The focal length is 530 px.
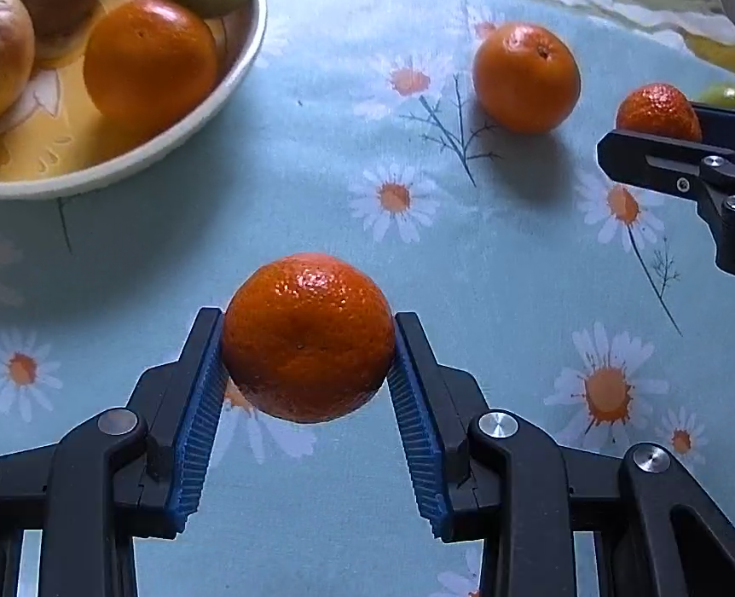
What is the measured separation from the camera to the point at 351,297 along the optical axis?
0.337ft

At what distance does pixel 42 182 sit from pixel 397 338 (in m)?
0.143

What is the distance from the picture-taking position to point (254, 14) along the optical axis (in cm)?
21.1

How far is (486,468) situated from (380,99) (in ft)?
0.702

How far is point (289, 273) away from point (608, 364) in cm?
17.7

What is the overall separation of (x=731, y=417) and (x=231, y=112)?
0.301m

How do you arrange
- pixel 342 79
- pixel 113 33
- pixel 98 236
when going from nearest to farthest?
pixel 113 33 < pixel 98 236 < pixel 342 79

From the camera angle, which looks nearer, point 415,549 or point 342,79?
point 415,549

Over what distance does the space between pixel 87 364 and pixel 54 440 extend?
3.3 cm

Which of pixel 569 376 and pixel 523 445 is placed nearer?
pixel 523 445

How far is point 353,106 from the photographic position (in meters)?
0.246

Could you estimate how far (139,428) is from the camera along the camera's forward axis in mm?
75

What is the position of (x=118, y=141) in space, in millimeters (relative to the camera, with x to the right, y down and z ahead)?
(-110, -67, 207)

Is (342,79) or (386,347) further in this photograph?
(342,79)

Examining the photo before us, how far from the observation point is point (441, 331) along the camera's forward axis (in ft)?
0.700

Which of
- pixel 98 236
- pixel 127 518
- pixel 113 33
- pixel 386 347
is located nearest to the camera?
pixel 127 518

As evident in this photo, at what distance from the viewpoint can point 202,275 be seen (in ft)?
0.663

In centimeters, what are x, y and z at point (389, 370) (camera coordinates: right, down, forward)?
(0.5, 1.5, 11.0)

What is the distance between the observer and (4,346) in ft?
0.569

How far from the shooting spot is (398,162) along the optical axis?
23.9cm

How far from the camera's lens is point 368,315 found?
0.103 meters

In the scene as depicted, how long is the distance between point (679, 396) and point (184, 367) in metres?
0.231

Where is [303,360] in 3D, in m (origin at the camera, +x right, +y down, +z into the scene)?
(-0.012, 0.012, 0.097)
